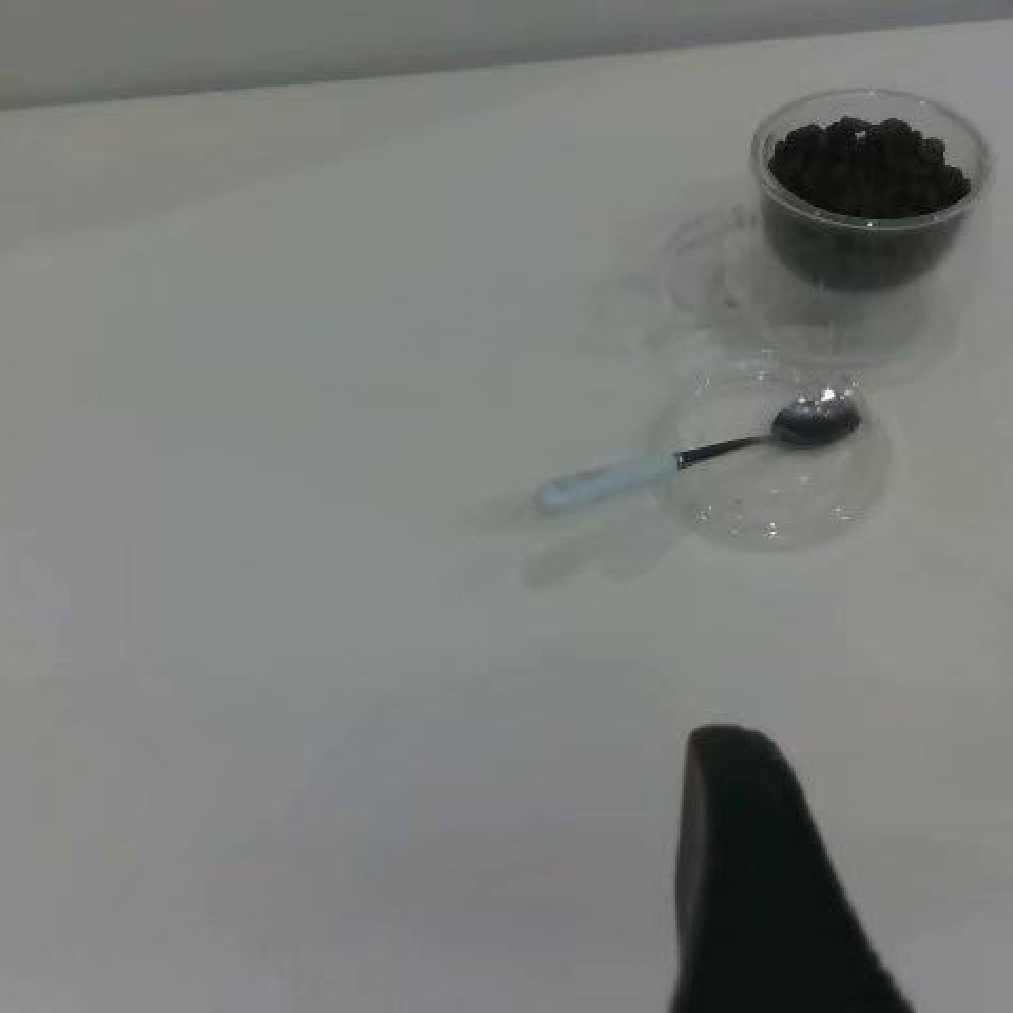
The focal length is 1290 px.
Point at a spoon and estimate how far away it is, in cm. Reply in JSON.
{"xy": [817, 421], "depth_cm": 49.8}
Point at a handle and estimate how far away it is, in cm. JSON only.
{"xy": [579, 490], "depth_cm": 47.9}
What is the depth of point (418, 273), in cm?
57.8
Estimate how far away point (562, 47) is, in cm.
67.9
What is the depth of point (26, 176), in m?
0.645
